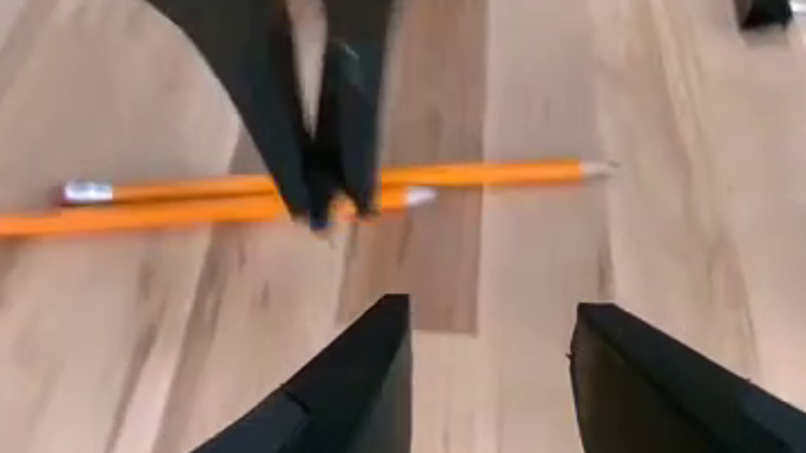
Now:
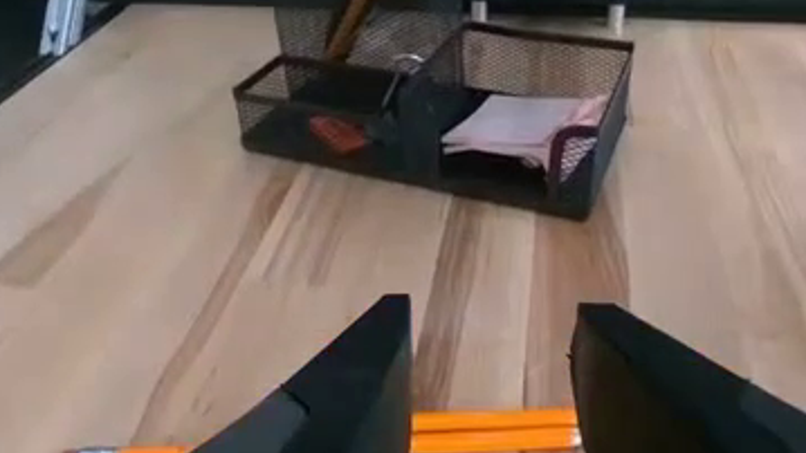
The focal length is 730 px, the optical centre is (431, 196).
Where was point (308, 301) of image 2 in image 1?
[126, 49]
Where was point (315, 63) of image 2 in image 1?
out of view
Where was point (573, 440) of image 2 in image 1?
[409, 199]
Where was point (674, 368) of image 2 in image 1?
on the gripper
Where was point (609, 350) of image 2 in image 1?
on the gripper
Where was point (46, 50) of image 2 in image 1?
out of view
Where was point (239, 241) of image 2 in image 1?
out of view
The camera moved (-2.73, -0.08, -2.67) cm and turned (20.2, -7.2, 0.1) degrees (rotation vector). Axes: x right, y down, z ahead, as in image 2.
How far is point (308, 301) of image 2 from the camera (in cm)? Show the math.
Same point in image 1: (126, 49)
Lens distortion: small
With the camera's turn undone = (126, 49) rotated by (-20.2, 7.2, -0.1) degrees = (231, 311)
Disparity in x = 231 - 308 = -77 px
Pixels from centre = 231 - 431 = -200 px
Depth = (focal length * move right - pixels from centre * move ahead) / disparity = (730 * (-2.73) - (-200) * (-2.67)) / (-77) = (-1992.9 - 534) / (-77) = -2526.9 / (-77) = 32.8 cm
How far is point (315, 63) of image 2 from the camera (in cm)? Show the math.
Same point in image 1: out of view, so can't triangulate
Depth: about 43.5 cm
